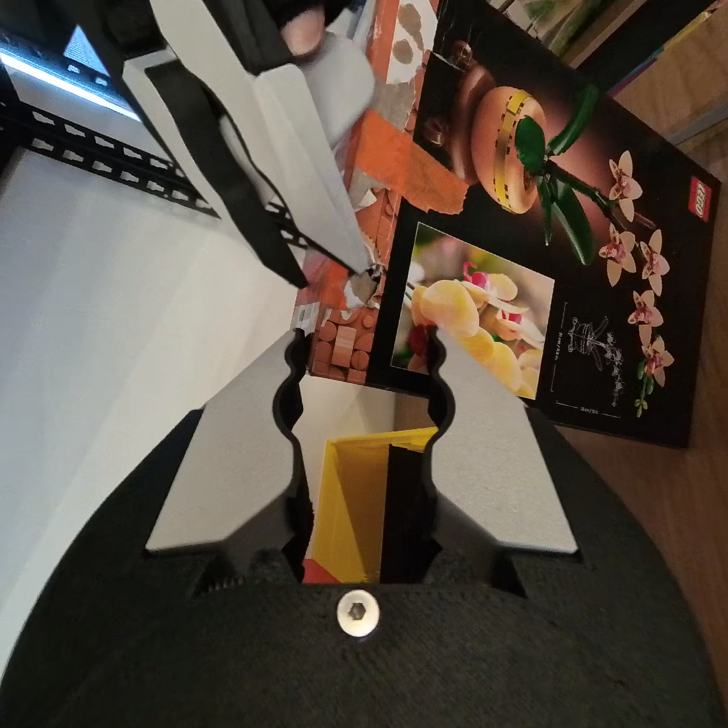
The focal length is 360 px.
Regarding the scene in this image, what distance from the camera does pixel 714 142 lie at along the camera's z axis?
25.9 centimetres

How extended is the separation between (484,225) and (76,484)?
0.481 m

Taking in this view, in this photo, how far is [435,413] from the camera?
10.9 cm

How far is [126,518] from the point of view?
68mm

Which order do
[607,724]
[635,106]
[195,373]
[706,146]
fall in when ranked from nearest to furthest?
[607,724] → [706,146] → [635,106] → [195,373]

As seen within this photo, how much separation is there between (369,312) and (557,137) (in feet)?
0.463

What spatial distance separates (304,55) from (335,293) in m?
0.075

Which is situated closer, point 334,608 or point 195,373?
point 334,608

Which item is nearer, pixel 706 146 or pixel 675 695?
pixel 675 695

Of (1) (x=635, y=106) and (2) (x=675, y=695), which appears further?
(1) (x=635, y=106)

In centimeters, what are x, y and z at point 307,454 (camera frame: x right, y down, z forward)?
(-8.2, 13.1, 52.2)

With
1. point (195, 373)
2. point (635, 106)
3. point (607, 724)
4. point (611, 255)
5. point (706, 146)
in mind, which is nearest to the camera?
point (607, 724)

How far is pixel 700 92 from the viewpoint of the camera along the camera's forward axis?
274mm

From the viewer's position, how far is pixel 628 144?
0.204 meters

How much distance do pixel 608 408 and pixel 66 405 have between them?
51.7 centimetres

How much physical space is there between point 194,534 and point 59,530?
457mm

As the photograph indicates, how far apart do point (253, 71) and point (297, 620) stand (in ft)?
0.402

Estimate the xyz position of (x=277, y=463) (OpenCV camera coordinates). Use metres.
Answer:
(-0.019, 0.022, 0.078)

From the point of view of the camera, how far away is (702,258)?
23.5 centimetres

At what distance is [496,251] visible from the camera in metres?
0.168

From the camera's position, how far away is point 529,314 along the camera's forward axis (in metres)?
0.176

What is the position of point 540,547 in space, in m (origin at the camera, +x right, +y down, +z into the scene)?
(0.030, 0.032, 0.061)

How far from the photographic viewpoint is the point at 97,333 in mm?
435
